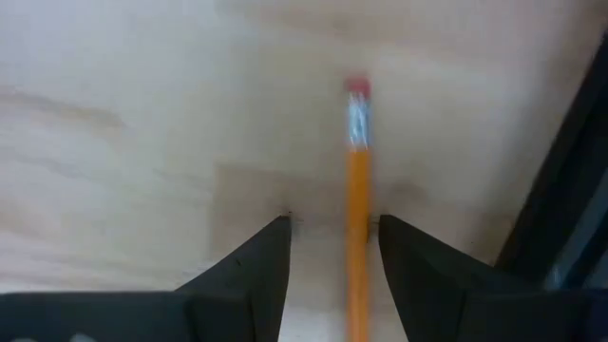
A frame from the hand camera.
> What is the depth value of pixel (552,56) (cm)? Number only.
8.9
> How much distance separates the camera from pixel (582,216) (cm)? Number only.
9.0
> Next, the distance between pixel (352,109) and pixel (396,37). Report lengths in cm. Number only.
2.4
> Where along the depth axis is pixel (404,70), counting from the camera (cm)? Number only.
9.1
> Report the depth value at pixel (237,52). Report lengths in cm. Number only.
9.1
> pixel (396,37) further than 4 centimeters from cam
yes
